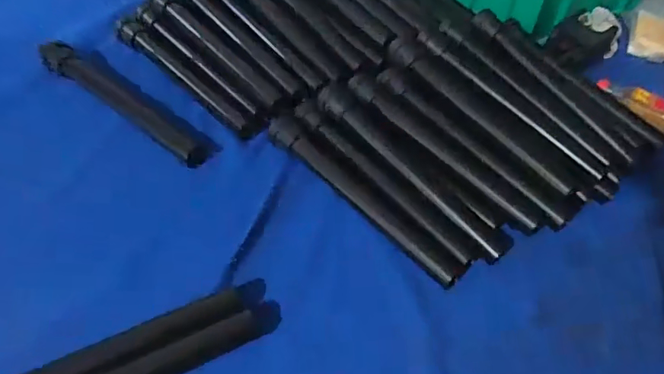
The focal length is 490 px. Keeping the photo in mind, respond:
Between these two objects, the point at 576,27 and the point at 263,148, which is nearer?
the point at 263,148

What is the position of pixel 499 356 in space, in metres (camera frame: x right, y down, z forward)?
(0.135, 0.136, 0.382)

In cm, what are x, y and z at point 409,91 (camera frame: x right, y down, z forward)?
(8.7, -10.5, 54.3)

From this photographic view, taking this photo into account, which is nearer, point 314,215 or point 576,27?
point 314,215

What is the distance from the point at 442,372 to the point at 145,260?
0.29 metres

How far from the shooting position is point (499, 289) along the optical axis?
42.7 cm

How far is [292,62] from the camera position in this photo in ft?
1.98

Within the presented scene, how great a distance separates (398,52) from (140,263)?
340mm

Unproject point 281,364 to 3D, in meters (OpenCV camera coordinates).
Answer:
(-0.039, 0.140, 0.394)

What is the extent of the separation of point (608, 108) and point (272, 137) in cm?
38.6

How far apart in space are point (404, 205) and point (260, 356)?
0.19 m

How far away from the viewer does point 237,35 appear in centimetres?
61.8

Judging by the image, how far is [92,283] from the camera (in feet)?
1.57

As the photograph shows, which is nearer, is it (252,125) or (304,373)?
(304,373)

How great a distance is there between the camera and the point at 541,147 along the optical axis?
502mm

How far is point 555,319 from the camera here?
1.351 ft

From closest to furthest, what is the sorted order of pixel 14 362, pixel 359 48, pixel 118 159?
1. pixel 14 362
2. pixel 118 159
3. pixel 359 48

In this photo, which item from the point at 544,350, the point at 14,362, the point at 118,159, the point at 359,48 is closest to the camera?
the point at 544,350

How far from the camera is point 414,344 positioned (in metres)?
0.40

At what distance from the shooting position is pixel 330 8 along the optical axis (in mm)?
638

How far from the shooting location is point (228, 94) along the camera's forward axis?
1.924 ft

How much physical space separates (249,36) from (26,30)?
40.7 cm

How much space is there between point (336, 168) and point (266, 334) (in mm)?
183
